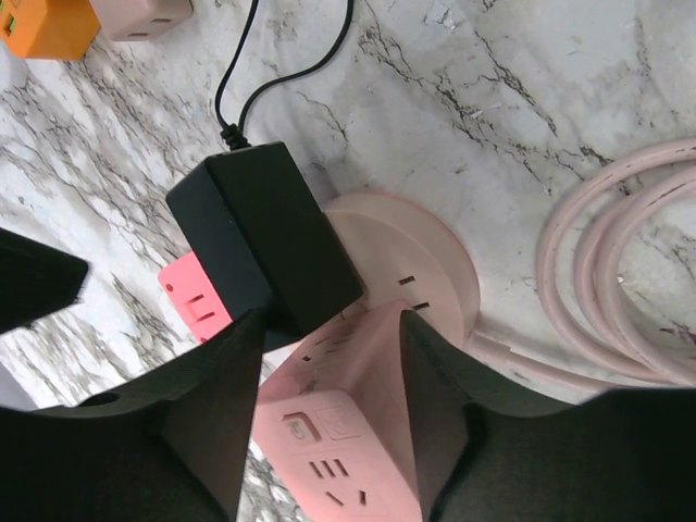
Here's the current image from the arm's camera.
viewer distance to the spot at (529, 107) (cm) ... 16
the pink socket cube at (337, 435) camera range (cm) ... 14
the black plug at (262, 234) range from camera (cm) ... 15
farther object (the spot at (302, 128) | the spot at (482, 410)) ... spot at (302, 128)
distance between the pink socket cube at (337, 435) and the black plug at (262, 234) (cm) ... 7
point-to-point distance the spot at (343, 327)–the spot at (17, 131) (cm) ... 29
depth to the spot at (343, 327) (cm) ... 18
closest to lens, the spot at (533, 225) or the spot at (17, 131) ... spot at (533, 225)
